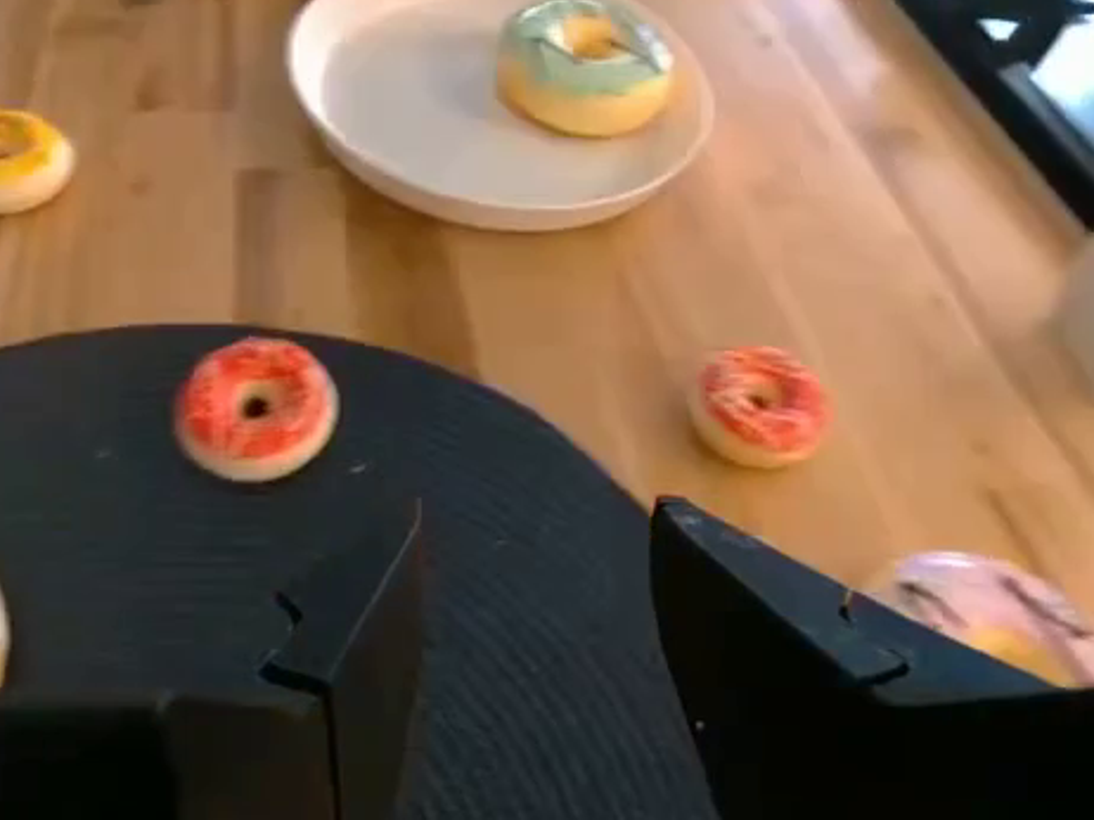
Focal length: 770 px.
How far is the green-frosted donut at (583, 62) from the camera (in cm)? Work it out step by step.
True size: about 8.3 cm
Edge pixels: (497, 59), (676, 76)
Size in pixels = sqrt((676 - 497)^2 + (76 - 59)^2) = 180 px
Distance = focal length * true size / size in pixels = 770 * 8.3 / 180 = 35.5 cm
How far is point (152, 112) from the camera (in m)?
0.338
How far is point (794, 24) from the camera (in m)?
0.454
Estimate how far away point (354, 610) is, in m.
0.071
